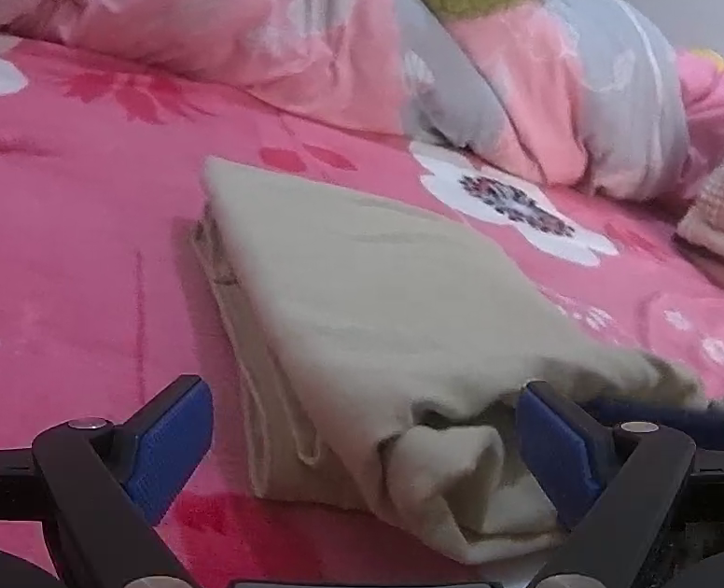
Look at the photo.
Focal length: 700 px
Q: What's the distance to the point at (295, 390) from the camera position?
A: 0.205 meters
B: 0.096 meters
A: A
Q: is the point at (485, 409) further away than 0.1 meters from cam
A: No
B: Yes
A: B
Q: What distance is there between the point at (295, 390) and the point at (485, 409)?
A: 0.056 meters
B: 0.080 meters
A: A
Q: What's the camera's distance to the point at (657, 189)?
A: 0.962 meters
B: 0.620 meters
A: A
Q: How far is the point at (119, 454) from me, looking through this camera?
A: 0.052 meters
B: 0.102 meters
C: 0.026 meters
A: B
